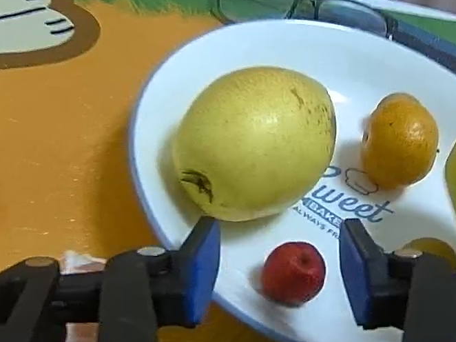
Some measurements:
Question: If the small red fruit seen at (291, 279) rolls and bumps the small orange seen at (402, 132), does the small orange seen at (402, 132) get pushed right or left as the camera sees it?
Answer: right

Question: If the small red fruit seen at (291, 279) were knocked directly away from the small orange seen at (402, 132), would it slide toward the right or left edge of the picture?
Answer: left

Question: In pixel coordinates with the origin at the top-left and y increasing downward, which has the larger y value: the small red fruit seen at (291, 279) or the small orange seen at (402, 132)?
Answer: the small red fruit

